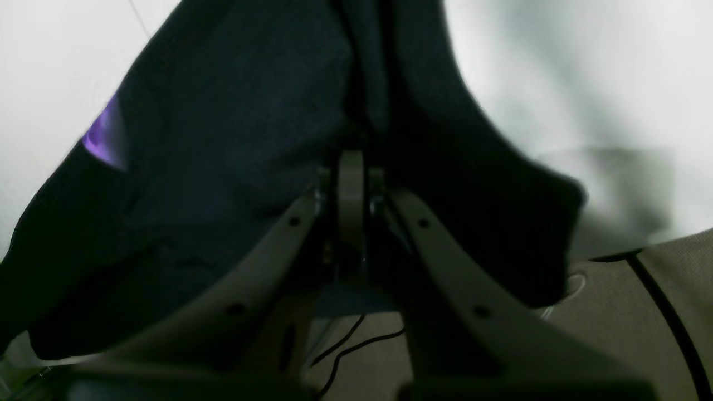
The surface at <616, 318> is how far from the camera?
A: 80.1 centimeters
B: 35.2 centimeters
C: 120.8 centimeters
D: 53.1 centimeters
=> A
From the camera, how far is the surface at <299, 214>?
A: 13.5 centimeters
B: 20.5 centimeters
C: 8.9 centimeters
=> C
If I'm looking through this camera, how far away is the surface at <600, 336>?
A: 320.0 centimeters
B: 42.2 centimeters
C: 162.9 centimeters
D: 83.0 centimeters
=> D
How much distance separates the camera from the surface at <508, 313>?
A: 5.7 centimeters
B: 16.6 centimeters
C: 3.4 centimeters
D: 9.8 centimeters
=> A
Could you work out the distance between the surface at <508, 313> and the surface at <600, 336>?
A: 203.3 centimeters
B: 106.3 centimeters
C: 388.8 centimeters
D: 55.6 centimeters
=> B
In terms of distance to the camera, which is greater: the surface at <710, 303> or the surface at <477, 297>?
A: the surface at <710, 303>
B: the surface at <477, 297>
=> A
